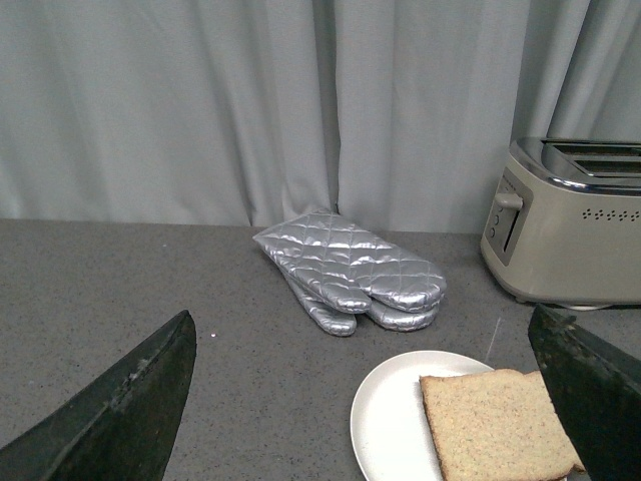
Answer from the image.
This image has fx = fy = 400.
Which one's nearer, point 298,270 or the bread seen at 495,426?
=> bread seen at 495,426
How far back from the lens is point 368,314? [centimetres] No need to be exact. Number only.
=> 50
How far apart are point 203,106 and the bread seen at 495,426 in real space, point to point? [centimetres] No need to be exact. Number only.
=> 54
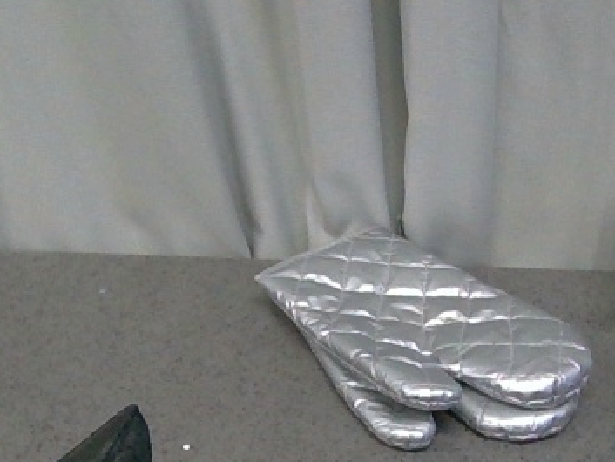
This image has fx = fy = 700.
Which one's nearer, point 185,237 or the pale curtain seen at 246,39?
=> pale curtain seen at 246,39
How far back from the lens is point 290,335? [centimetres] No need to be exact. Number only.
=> 59
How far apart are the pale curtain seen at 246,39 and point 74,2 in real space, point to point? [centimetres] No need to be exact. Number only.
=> 14
